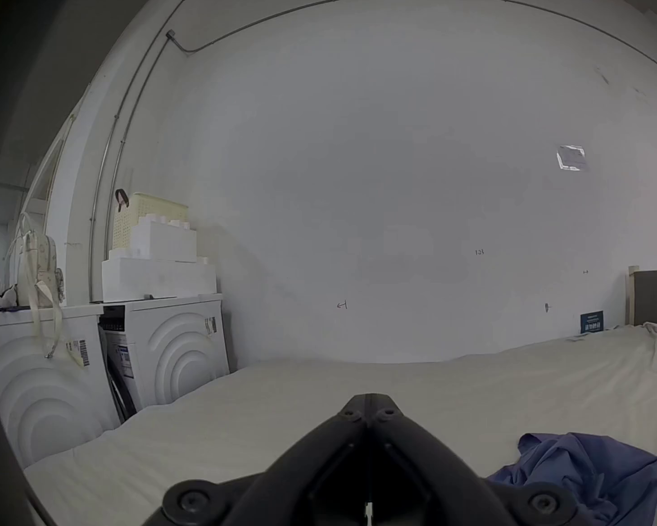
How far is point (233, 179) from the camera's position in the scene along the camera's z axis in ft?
4.610

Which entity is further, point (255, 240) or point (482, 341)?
point (255, 240)

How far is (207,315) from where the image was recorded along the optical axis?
1105 mm

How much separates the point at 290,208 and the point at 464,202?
83.9 centimetres

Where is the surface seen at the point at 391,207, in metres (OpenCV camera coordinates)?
(0.286, -0.259, 1.133)

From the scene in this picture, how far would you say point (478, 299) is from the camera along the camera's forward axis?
990 mm

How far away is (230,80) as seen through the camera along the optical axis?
60.02 inches

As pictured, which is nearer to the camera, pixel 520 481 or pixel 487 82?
pixel 520 481

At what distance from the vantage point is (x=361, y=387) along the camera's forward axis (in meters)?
0.762

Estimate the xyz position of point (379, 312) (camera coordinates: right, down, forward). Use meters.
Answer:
(0.226, 0.223, 1.113)

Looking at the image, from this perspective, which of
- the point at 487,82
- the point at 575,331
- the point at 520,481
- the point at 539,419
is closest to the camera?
the point at 520,481

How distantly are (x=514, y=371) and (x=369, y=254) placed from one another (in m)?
0.774

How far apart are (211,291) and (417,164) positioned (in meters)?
1.195

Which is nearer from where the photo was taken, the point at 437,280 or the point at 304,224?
the point at 437,280

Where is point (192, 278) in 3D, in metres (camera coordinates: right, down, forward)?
(-0.646, 0.061, 1.109)

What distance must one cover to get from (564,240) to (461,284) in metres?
0.619

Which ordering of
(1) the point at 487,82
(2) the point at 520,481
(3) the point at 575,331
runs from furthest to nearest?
(1) the point at 487,82, (3) the point at 575,331, (2) the point at 520,481

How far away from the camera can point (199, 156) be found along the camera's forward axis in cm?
151.9

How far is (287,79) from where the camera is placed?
1376 millimetres

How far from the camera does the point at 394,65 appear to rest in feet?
3.898

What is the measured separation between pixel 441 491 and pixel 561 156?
160.3 cm

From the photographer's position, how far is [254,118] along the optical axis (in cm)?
140.6

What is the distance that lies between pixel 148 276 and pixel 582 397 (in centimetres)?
144.6
